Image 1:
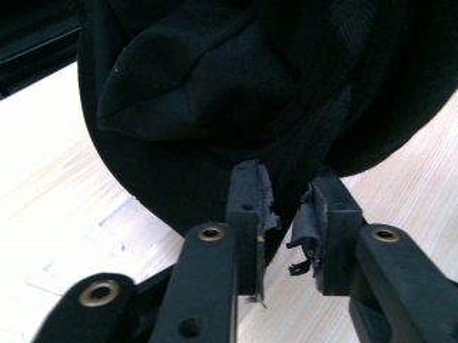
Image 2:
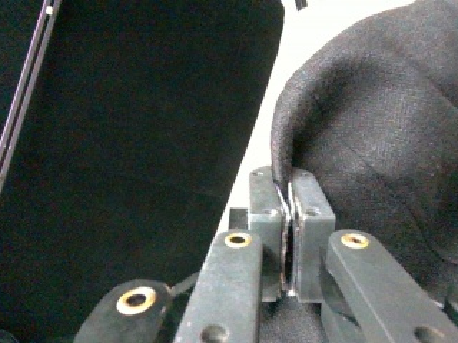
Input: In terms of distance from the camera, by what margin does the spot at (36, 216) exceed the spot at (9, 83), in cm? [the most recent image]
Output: 15.8 cm
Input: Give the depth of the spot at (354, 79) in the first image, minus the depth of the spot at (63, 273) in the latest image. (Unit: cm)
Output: -115.4 cm
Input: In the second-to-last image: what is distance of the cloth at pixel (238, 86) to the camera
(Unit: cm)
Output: 13.4 cm
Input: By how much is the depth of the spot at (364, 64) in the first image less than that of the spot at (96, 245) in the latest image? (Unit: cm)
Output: 117.9 cm
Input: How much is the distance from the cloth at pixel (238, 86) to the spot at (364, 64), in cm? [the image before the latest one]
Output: 5.6 cm
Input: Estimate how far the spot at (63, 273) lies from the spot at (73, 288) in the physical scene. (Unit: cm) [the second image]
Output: 8.2 cm
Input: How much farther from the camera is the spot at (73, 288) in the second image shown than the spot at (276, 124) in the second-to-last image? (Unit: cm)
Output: 115.7 cm
